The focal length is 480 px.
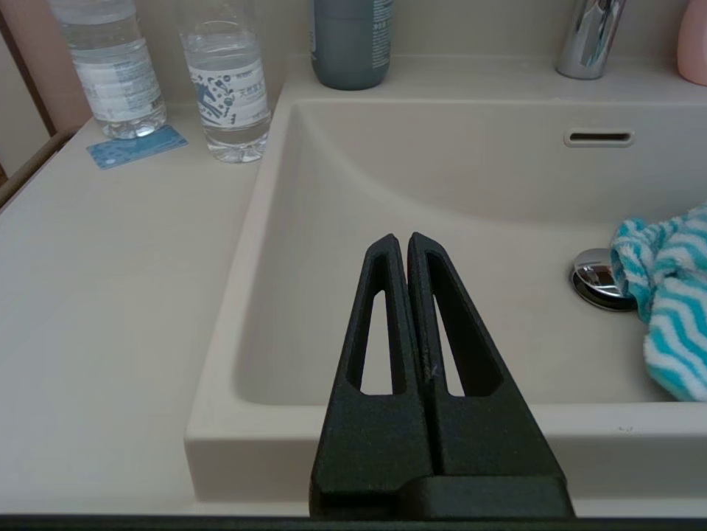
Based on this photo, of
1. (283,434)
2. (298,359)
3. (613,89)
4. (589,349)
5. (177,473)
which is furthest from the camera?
(613,89)

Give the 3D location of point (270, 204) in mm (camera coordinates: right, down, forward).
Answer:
(-52, -38, 299)

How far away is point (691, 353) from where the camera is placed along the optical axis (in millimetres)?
312

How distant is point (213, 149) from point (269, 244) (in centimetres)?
21.4

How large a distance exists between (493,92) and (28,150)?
57.5 cm

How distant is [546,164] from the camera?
0.461 m

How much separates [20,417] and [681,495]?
34.2 centimetres

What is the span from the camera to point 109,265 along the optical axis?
35.0 cm

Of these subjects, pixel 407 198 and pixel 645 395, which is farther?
pixel 407 198

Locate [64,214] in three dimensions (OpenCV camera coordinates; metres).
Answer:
(-0.241, -0.042, 0.395)

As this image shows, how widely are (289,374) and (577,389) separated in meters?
0.217

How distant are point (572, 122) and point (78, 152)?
482 millimetres

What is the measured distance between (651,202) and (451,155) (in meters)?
0.210

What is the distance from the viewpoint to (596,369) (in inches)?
14.16

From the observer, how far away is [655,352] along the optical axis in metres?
0.321

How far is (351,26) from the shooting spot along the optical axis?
1.348ft

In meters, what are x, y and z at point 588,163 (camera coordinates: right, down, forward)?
(0.230, -0.100, 0.459)

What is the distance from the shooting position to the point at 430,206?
47.9 centimetres

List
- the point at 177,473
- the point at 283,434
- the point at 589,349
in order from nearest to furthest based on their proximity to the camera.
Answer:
the point at 283,434 < the point at 177,473 < the point at 589,349

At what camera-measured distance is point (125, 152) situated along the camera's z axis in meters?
0.465

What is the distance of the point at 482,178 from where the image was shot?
1.534 ft

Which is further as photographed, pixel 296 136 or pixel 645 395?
pixel 296 136

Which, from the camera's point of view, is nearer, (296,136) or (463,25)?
(296,136)
